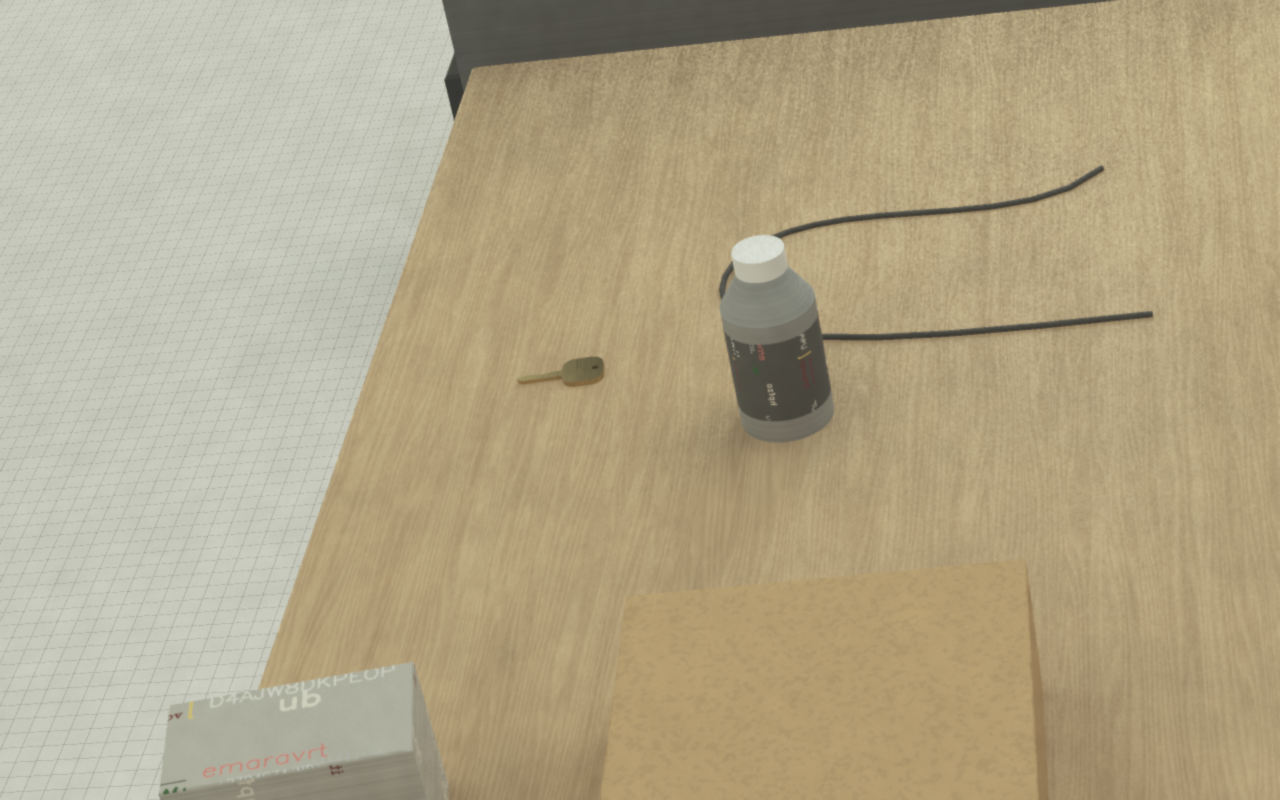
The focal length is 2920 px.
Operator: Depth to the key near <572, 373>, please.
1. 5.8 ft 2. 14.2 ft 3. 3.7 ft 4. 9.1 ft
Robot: 1
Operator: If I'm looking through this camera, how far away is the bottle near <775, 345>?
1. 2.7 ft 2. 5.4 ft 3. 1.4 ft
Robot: 2
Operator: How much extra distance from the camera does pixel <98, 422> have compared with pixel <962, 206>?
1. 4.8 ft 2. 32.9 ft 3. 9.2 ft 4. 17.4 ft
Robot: 1
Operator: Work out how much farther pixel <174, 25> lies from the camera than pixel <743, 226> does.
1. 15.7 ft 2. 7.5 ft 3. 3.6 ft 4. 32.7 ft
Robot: 2
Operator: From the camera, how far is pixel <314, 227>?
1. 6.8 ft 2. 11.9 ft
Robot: 2
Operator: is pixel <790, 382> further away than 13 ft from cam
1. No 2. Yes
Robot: 1
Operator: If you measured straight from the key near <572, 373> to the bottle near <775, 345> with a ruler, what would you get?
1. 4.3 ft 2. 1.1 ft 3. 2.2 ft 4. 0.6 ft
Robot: 4
